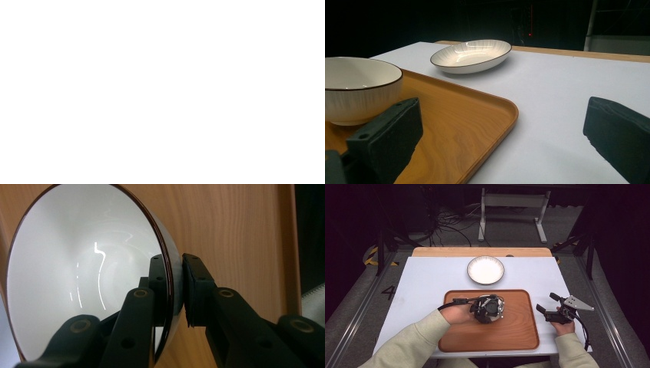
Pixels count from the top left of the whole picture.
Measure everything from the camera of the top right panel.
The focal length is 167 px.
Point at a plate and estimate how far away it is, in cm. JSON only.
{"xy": [470, 54], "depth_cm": 43.5}
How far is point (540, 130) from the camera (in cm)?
18.7
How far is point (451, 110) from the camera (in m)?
0.235
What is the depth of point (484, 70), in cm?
32.1
